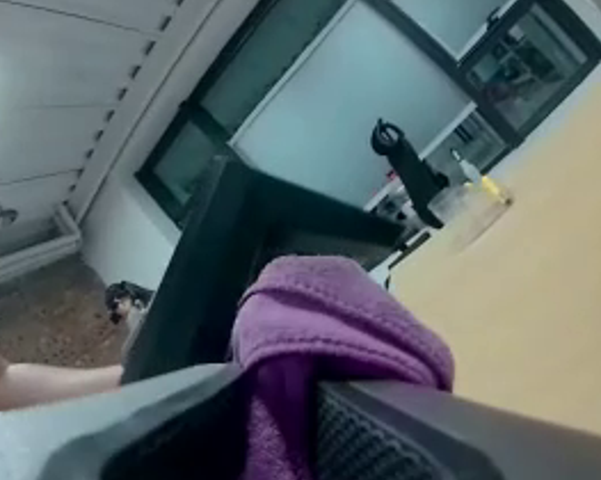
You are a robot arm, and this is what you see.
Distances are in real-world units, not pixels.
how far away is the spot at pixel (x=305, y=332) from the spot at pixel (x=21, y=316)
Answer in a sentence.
They're about 3.43 meters apart.
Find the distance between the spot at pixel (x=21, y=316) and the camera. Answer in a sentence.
It's roughly 2.47 meters from the lens.
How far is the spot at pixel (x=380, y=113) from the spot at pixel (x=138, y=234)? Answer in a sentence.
That's roughly 2.29 meters.
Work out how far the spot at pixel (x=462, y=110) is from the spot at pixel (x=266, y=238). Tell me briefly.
~2.48 meters
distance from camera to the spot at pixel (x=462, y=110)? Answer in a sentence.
It's 2.19 meters away.
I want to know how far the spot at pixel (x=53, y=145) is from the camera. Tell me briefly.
About 2.26 meters.
